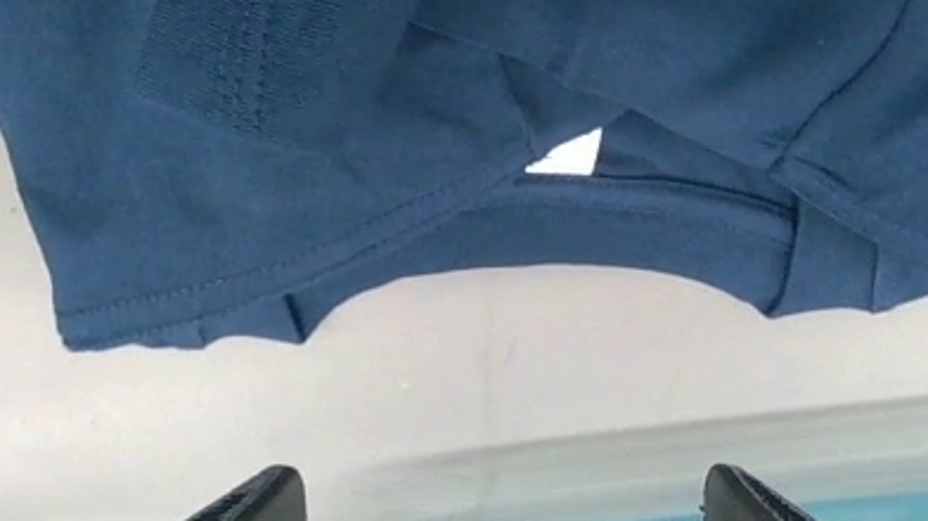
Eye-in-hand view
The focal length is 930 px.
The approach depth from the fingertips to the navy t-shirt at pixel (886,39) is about ten centimetres.
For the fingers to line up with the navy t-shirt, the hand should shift eight centimetres to the right.
